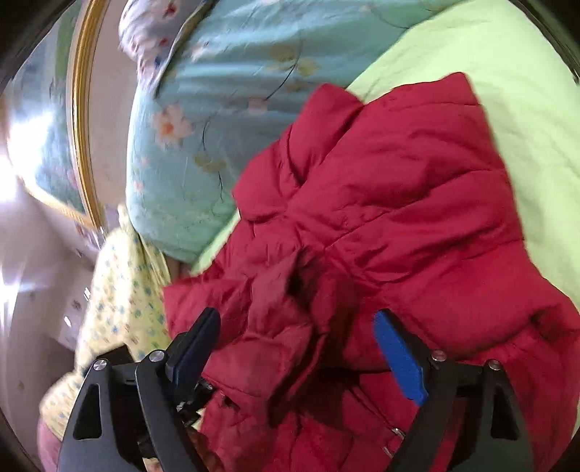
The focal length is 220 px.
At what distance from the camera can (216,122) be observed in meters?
0.335

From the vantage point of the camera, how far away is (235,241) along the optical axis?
14.55 inches

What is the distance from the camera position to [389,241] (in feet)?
0.476

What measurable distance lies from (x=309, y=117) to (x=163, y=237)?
2.093 ft

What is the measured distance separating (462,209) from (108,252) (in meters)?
1.056

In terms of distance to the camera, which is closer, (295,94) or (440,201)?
(440,201)

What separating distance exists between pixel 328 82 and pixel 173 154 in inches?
13.07

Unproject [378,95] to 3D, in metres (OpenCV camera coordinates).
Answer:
(0.108, -0.193, 0.217)

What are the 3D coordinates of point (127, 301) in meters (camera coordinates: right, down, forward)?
(-0.561, 0.177, 0.581)

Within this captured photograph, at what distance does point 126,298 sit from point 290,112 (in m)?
0.737

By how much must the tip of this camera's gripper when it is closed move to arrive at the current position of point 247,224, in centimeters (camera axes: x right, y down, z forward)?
(-7.7, -7.6, 23.7)

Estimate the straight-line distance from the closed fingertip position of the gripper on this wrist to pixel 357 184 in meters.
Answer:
0.114

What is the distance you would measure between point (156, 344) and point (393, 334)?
764 millimetres

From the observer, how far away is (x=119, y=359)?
0.159 metres

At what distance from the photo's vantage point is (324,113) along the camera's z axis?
22.3 centimetres

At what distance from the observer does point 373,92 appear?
22.2 cm

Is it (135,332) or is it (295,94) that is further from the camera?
(135,332)

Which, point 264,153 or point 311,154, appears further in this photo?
point 264,153

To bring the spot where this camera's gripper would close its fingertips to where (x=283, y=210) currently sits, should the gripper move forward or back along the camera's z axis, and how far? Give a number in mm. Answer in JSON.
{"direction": "forward", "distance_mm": 168}

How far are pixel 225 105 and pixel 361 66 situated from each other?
0.231m

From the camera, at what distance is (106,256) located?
2.246 feet

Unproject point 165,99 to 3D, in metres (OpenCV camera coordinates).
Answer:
(-0.233, -0.271, 0.288)

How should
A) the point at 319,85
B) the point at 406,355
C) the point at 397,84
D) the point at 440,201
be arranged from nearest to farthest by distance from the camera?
the point at 406,355
the point at 440,201
the point at 397,84
the point at 319,85

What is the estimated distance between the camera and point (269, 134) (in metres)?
0.361

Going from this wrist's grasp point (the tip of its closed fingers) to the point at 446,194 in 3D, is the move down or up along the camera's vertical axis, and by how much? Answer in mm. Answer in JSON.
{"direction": "up", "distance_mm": 70}

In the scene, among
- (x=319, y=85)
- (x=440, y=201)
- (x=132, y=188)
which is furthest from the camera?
(x=132, y=188)

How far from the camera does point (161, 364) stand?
0.064 m
